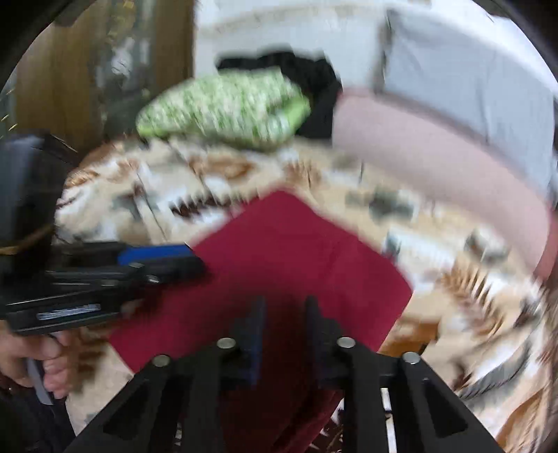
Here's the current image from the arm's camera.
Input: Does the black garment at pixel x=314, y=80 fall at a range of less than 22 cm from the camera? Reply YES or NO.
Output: NO.
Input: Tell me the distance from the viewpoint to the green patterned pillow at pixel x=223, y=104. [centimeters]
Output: Estimated at 40.3 cm.
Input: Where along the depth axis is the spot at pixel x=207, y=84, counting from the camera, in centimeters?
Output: About 40.8 cm.
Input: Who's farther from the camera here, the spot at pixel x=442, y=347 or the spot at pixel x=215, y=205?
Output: Looks like the spot at pixel x=215, y=205.
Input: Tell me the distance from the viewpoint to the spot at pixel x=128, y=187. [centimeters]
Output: Depth: 33.0 cm.
